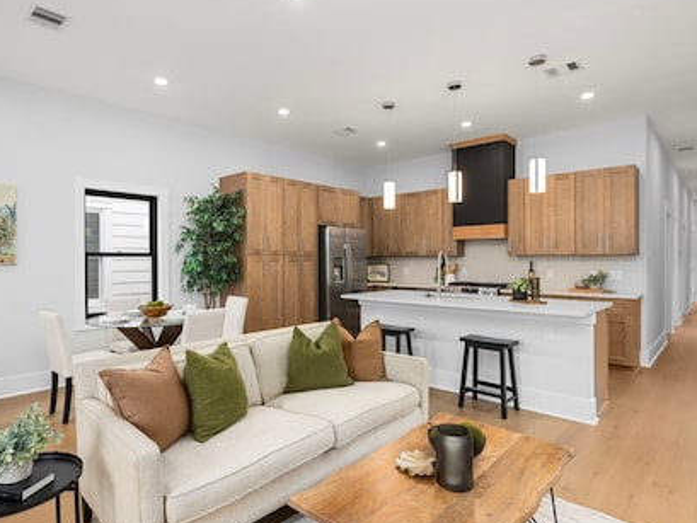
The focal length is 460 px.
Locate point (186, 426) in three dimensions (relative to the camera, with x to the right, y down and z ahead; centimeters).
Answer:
(-79, 79, 219)

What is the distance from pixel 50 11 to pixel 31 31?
1.37ft

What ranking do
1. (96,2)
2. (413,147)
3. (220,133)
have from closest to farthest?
(96,2) → (220,133) → (413,147)

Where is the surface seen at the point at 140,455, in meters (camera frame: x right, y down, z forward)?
(-0.75, 0.70, 1.62)

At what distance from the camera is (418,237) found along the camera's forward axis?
7492 mm

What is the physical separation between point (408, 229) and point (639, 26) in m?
4.47

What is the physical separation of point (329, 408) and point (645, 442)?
2.40m

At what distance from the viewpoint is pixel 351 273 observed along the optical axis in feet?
23.0

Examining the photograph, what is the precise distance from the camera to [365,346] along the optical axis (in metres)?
3.20

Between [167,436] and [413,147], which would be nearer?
[167,436]

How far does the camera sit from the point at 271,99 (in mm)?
4817

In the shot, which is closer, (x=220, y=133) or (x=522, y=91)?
(x=522, y=91)

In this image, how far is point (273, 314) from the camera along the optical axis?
19.5 feet

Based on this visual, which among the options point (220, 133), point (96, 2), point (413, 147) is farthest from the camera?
point (413, 147)

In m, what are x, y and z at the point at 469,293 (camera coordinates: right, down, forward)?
(1.32, 0.36, 5.23)

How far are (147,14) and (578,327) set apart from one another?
13.1ft

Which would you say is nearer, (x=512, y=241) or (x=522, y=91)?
(x=522, y=91)

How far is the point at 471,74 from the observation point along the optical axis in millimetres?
4269

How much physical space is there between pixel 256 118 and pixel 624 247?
14.9 ft

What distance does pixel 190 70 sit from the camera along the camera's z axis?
13.2 ft

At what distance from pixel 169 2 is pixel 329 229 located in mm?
3988

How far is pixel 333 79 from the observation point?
14.1 feet

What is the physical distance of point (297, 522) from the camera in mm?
2299
